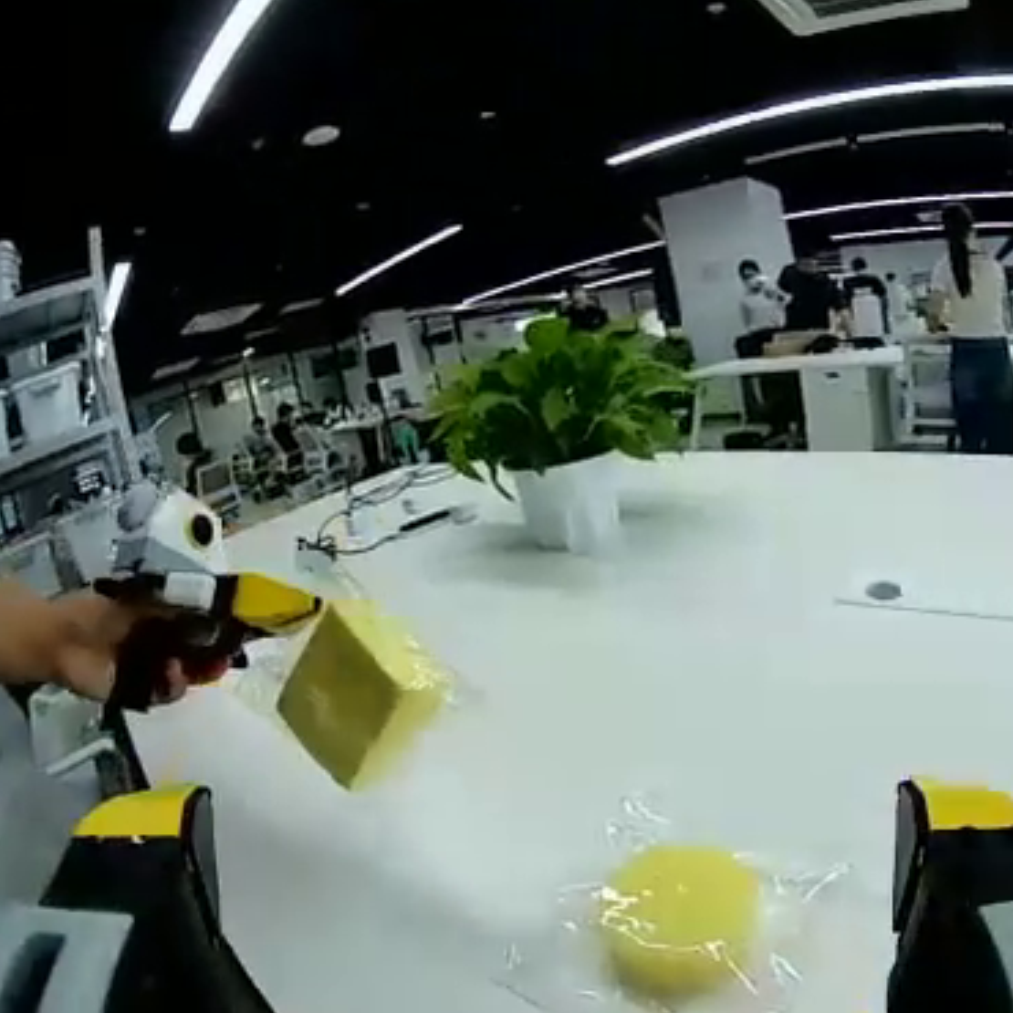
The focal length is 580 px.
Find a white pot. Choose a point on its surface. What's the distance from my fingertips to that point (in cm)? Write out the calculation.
Where the fingertips would meet: at (602, 776), depth: about 12.8 cm
White pot: at (565, 502), depth: about 78.5 cm
Forward = object depth - fingertip depth = 78.5 - 12.8 = 65.7 cm
Right of the fingertips: about 0.4 cm
Down from the fingertips: about -10.8 cm
Straight-line distance = sqrt(forward^2 + right^2 + down^2) = sqrt(65.7^2 + 0.4^2 + (-10.8)^2) = 66.6 cm
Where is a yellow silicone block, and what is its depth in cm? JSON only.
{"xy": [360, 694], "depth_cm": 25.0}
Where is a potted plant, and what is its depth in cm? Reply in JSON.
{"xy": [554, 414], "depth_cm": 66.5}
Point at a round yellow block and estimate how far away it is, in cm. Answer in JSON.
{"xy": [680, 904], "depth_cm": 22.4}
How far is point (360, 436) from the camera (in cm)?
553.5
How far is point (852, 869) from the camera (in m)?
0.248
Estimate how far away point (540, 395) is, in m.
0.727
